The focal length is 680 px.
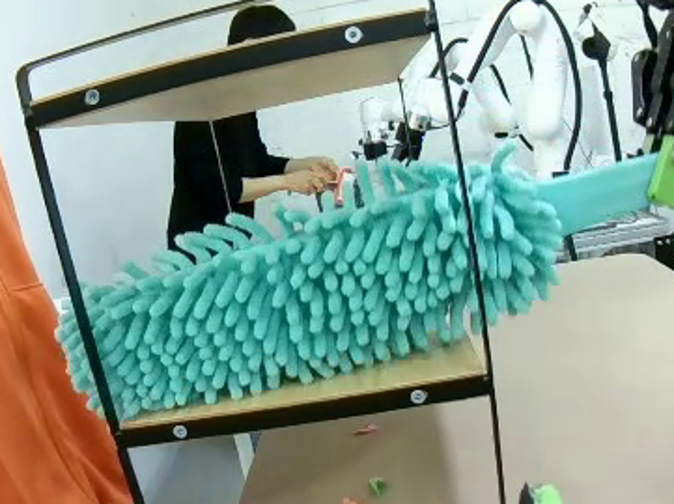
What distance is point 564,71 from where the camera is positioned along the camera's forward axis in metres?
1.878

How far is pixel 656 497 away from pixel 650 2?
34.3 cm

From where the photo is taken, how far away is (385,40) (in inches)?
11.79

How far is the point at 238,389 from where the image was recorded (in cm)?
35.8

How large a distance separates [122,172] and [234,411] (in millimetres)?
2718

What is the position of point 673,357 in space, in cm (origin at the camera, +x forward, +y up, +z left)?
(66.9, -10.7, -36.8)

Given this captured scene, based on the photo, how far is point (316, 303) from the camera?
34.9 centimetres

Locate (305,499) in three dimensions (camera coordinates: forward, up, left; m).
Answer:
(0.540, -0.207, 0.025)

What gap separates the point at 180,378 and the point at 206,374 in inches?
0.58

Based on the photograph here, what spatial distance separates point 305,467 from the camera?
23.47 inches

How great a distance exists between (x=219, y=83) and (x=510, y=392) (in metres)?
0.475

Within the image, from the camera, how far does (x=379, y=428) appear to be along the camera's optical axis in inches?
25.49

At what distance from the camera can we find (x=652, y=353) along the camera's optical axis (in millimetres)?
691

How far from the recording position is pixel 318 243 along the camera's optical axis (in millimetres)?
349

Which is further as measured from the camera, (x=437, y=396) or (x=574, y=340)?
(x=574, y=340)

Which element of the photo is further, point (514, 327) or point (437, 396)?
point (514, 327)

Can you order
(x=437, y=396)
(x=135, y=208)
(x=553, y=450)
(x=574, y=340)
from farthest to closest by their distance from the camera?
(x=135, y=208), (x=574, y=340), (x=553, y=450), (x=437, y=396)

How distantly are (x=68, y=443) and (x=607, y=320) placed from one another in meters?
0.653

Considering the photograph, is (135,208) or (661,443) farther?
(135,208)

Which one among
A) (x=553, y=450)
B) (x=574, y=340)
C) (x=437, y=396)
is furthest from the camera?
(x=574, y=340)

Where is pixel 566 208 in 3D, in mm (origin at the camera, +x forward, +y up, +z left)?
(362, 26, -128)

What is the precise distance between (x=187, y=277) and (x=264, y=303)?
0.043 meters

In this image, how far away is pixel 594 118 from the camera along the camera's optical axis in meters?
2.915
